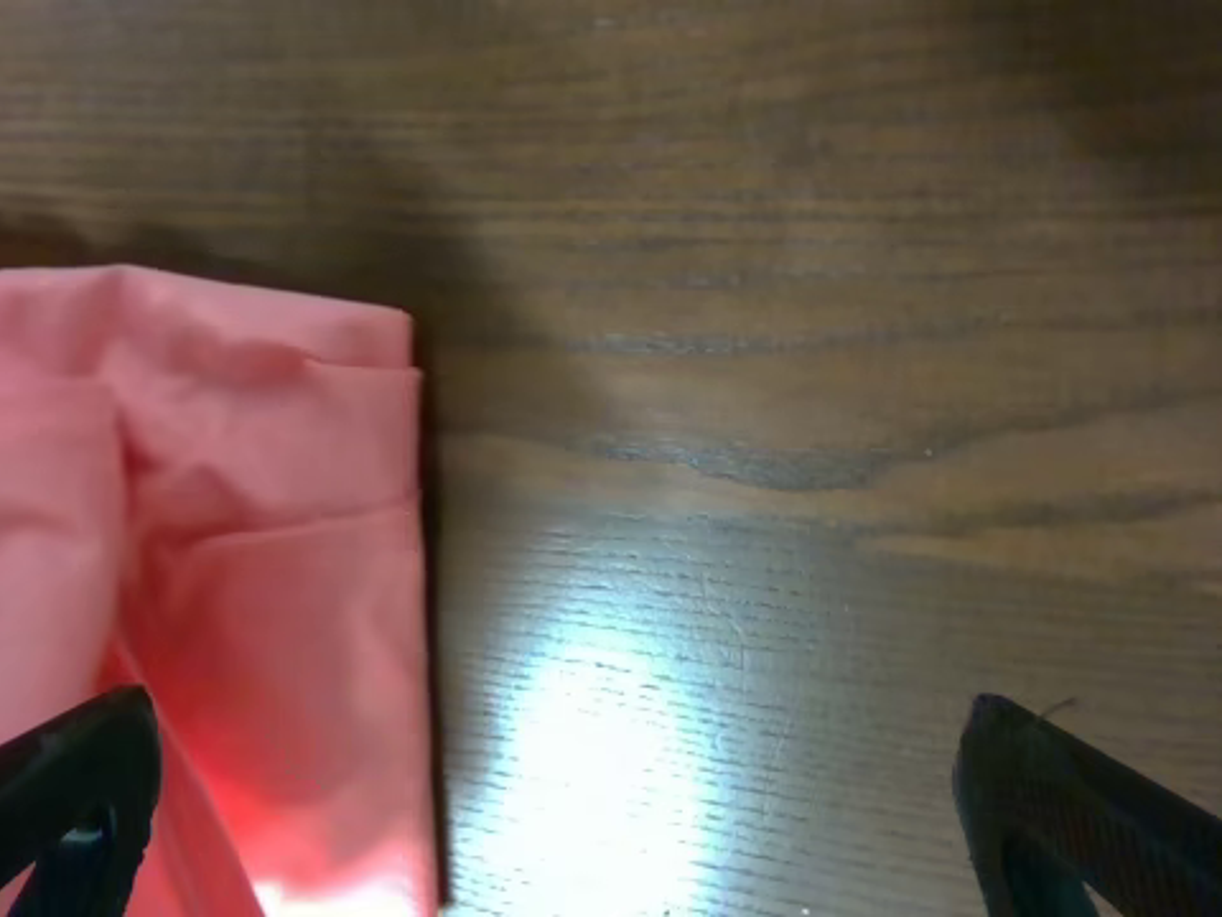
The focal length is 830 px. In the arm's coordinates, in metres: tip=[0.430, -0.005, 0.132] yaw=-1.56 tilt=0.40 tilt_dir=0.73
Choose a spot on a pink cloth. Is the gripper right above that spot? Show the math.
Pink cloth: at (87, 457)
Where the gripper would land: (698, 516)
Error right in the image ~ -0.164 m
Error up in the image ~ 0.015 m
Image right, in the arm's axes = (cos(yaw), sin(yaw)) = (cos(-1.56), sin(-1.56)) = (0.011, -1.000)
Image up, in the arm's axes = (-sin(yaw), cos(yaw)) = (1.000, 0.011)
Move = error right * image right + error up * image up = -0.164 * (0.011, -1.000) + 0.015 * (1.000, 0.011) = (0.013, 0.164) m
Goal = tip + move = (0.430, -0.005) + (0.013, 0.164) = (0.443, 0.159) m
Distance to move = sqrt(0.013**2 + 0.164**2) = 0.165 m
Lined up (within 0.02 m)? 0.165 >= 0.02, so no
